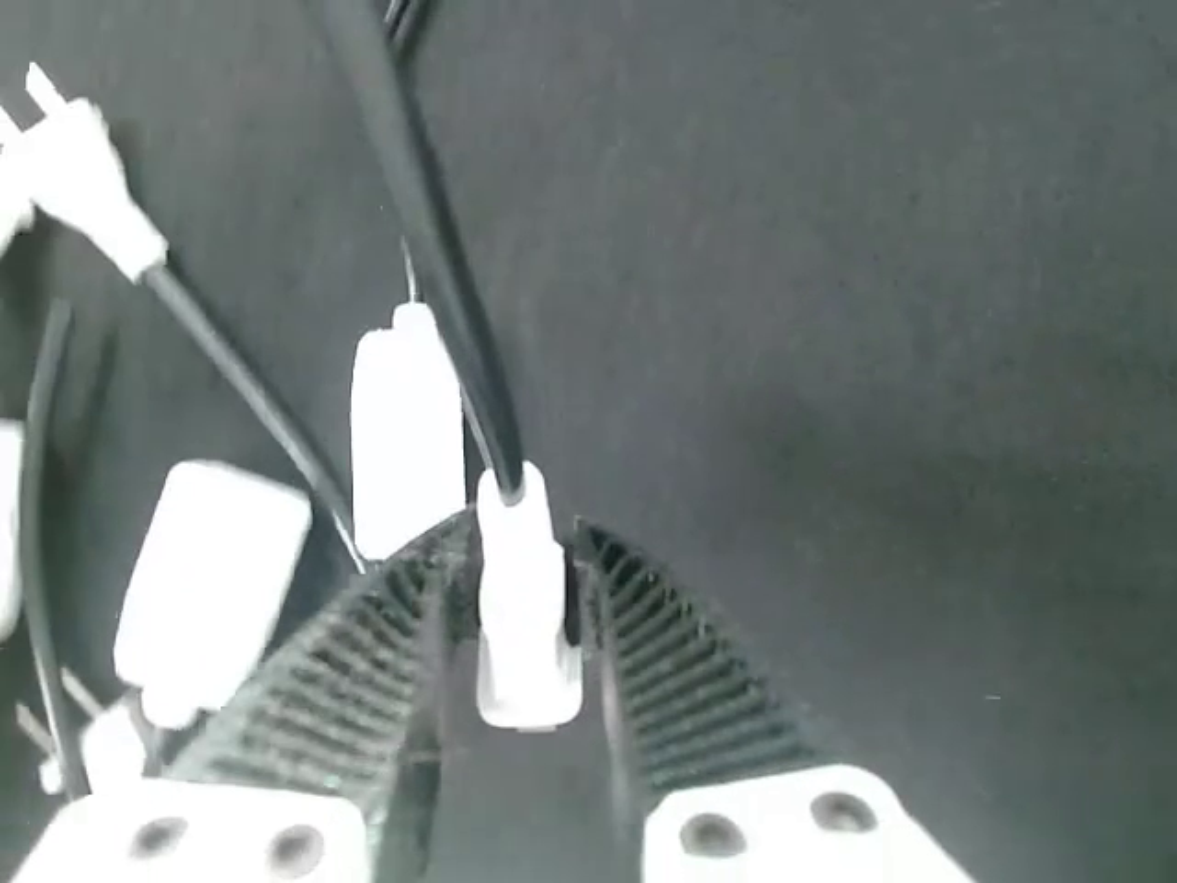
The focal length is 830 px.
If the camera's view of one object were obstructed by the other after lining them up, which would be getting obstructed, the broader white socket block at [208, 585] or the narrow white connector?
The broader white socket block.
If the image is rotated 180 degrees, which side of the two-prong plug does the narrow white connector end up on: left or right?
Left.
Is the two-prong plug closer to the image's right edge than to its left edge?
No.
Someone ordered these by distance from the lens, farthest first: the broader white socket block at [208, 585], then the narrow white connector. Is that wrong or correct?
Correct.
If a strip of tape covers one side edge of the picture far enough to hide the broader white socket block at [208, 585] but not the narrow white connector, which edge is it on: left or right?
Left.
